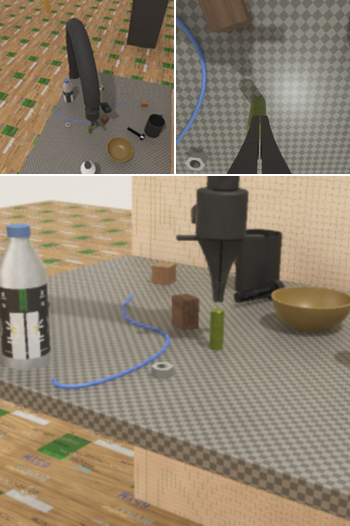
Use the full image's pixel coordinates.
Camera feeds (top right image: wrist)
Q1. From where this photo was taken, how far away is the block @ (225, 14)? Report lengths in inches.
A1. 4.2 in

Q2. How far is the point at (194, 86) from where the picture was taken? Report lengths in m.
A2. 0.179 m

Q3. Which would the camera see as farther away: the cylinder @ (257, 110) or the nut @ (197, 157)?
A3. The nut

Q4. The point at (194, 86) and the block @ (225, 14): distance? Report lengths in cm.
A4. 10.8 cm

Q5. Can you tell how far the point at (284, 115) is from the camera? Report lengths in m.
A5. 0.194 m

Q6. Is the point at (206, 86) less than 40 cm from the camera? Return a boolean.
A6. True

